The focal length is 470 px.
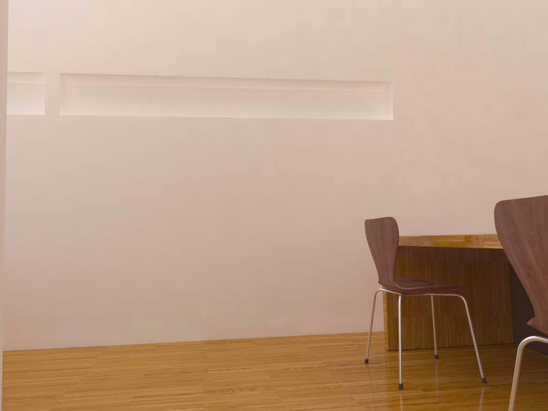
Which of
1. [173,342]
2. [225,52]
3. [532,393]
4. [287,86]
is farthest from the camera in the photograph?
[287,86]

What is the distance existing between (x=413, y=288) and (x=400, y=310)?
0.11 metres

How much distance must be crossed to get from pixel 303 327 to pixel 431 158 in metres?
1.40

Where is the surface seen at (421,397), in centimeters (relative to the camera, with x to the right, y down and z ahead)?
(56, 72, 179)

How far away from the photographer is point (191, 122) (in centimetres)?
297

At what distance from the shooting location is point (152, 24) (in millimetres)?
2983

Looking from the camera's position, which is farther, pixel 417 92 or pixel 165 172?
pixel 417 92

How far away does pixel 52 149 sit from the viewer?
2.84 meters

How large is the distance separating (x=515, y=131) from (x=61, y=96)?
300cm

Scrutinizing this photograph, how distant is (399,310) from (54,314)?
1989 millimetres

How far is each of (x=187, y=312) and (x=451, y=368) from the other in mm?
1526

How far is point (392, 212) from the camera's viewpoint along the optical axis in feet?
10.2

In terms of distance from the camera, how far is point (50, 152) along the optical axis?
284 cm

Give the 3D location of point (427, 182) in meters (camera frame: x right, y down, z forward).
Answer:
(1.03, -0.16, 3.17)

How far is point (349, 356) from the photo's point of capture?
2433mm

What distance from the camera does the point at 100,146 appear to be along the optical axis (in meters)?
2.88

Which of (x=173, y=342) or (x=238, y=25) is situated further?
(x=238, y=25)

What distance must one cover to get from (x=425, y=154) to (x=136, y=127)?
6.18ft

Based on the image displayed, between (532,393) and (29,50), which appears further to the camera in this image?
(29,50)

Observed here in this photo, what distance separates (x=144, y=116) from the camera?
2935 millimetres

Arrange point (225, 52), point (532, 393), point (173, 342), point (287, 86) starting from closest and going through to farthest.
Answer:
point (532, 393)
point (173, 342)
point (225, 52)
point (287, 86)

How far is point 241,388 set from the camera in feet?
6.37

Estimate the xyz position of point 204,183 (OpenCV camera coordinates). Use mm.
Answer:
(-435, -138, 2957)
